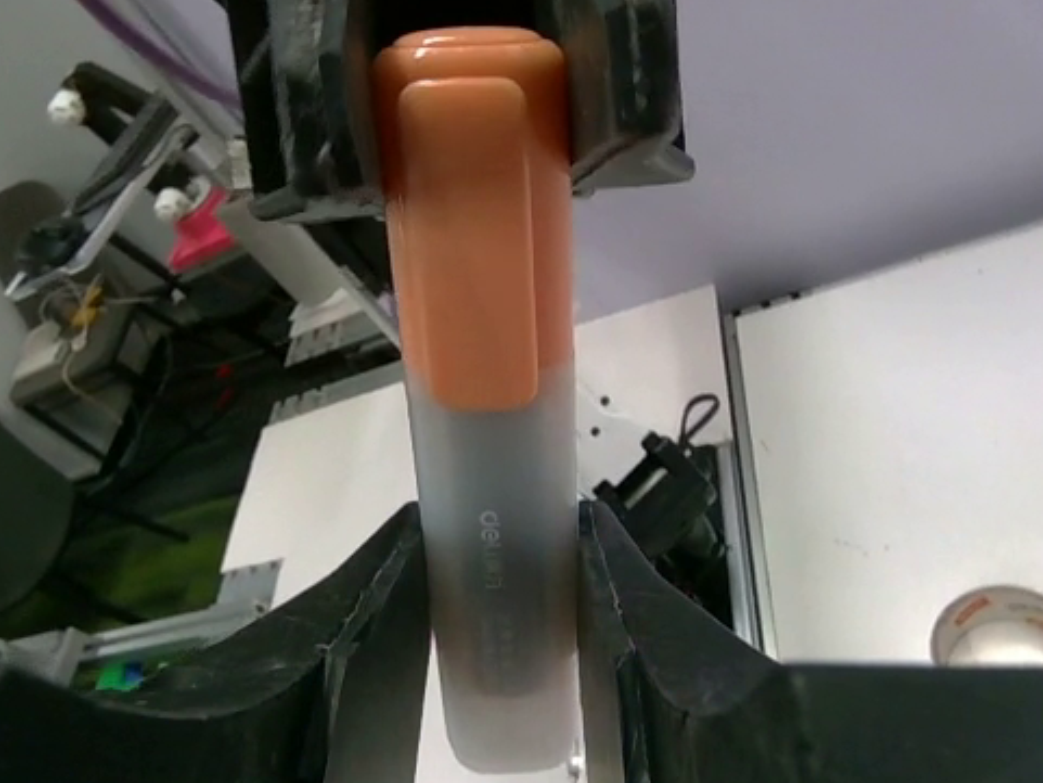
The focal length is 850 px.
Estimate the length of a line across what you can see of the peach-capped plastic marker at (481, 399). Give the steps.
True size ≈ 2.3 cm
Opposite edges: (411, 404), (573, 394)
Size in the image = √((573 - 411)² + (404 - 394)²) = 162 px
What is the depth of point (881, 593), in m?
0.607
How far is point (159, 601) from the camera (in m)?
2.285
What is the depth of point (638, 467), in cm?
57.5
